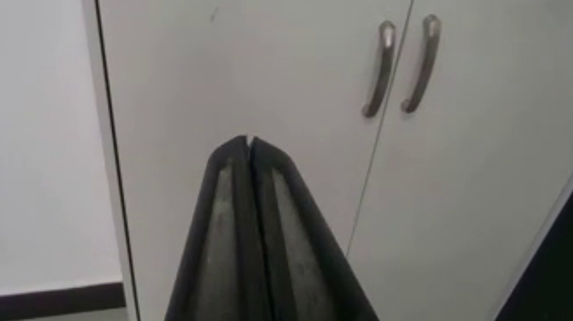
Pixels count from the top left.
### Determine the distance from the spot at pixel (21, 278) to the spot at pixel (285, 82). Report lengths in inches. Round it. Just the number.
26

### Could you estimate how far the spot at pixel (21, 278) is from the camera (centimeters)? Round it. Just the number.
87

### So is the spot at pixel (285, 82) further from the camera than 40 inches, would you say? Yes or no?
no

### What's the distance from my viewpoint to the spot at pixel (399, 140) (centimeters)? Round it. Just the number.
53

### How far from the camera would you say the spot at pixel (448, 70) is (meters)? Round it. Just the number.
0.49

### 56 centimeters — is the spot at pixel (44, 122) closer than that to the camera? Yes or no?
no

